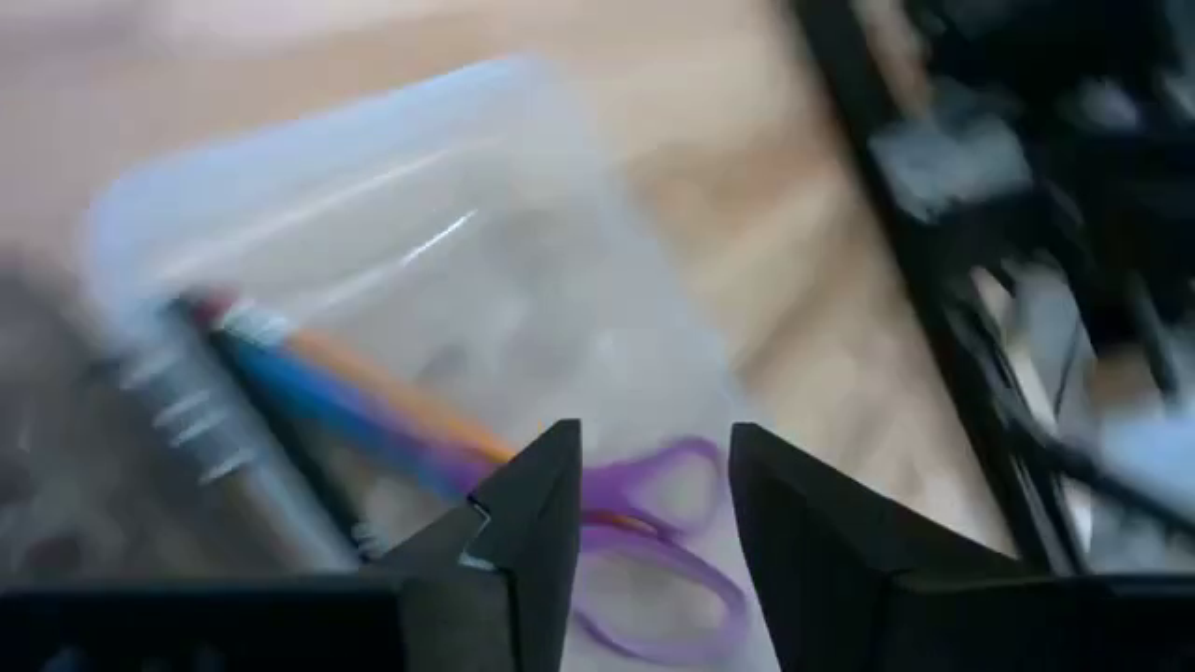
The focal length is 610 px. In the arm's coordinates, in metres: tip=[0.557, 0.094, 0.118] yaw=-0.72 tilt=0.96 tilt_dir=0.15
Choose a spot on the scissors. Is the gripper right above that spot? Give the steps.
Scissors: pixel (652, 559)
Where the gripper would land: (428, 482)
Offset right in the picture ≈ 0.091 m
Offset up in the picture ≈ -0.022 m
Picture right, in the arm's axes = (cos(yaw), sin(yaw)) = (cos(-0.72), sin(-0.72)) = (0.752, -0.659)
Picture up, in the arm's axes = (-sin(yaw), cos(yaw)) = (0.659, 0.752)
Move = offset right × picture right + offset up × picture up = 0.091 × (0.752, -0.659) + (-0.022) × (0.659, 0.752) = (0.054, -0.077) m
Target = tip + move = (0.557, 0.094) + (0.054, -0.077) = (0.611, 0.017) m
Distance to move = √(0.054² + (-0.077)²) = 0.094 m
Lined up (within 0.02 m)? 0.094 ≥ 0.02, so no
